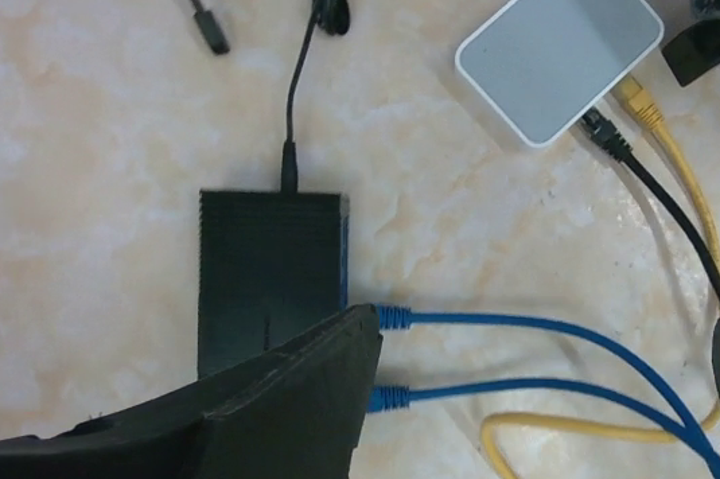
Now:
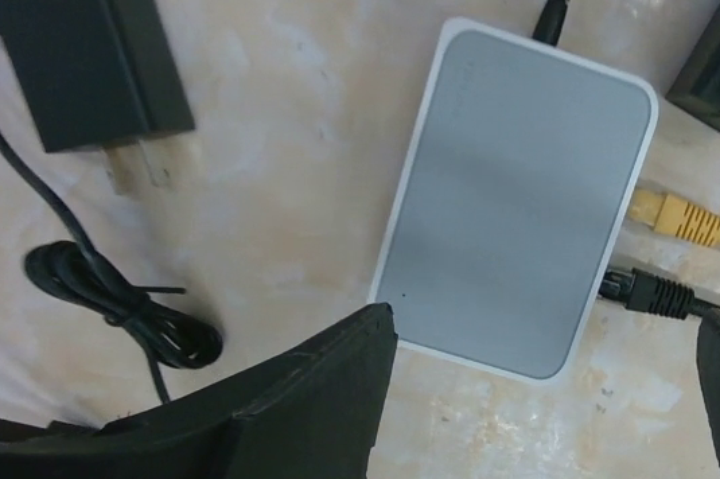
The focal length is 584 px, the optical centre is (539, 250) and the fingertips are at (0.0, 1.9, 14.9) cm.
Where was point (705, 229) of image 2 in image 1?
[654, 118]
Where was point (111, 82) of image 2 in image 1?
out of view
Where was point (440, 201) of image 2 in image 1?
[525, 23]
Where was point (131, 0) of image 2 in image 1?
out of view
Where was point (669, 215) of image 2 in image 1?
[639, 99]
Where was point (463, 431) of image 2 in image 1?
[453, 170]
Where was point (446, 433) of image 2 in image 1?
[442, 165]
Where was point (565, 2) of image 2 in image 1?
out of view
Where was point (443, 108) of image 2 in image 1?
out of view
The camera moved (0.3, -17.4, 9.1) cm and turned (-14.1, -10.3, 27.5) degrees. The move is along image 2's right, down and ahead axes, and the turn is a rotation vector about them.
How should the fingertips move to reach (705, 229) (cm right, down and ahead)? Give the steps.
In image 1: (654, 118)
Lens distortion: small
With the camera's turn undone = (654, 118) rotated by (14.1, 10.3, -27.5) degrees = (658, -123)
Parallax in y = -123 - 229 = -352 px
Pixels from centre = -123 - 250 = -373 px
Depth = (focal length * move down - pixels from centre * move ahead) / parallax = (584 * (-17.4) - (-373) * 9.1) / (-352) = (-10161.6 - (-3394.3)) / (-352) = -6767.3 / (-352) = 19.2 cm
Right of the camera = (x - centre x) * depth / focal length = (705 - 539) * 19.2 / 584 = 5.5 cm
Down from the camera = (y - centre y) * depth / focal length = (229 - 250) * 19.2 / 584 = -0.7 cm
Offset = (right, down, depth) - fingertips = (5.5, -0.7, 19.2) - (0.0, 1.9, 14.9) = (5.5, -2.6, 4.3) cm
Between the fingers? no
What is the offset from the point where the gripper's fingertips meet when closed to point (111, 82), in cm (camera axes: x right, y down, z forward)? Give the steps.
In image 1: out of view, so can't triangulate
Estimated depth ≈ 16.7 cm
Right of the camera ≈ -12.5 cm
Down from the camera ≈ -4.9 cm
Offset = (right, down, depth) - fingertips = (-12.5, -4.9, 16.7) - (0.0, 1.9, 14.9) = (-12.5, -6.8, 1.8) cm
Between the fingers? no
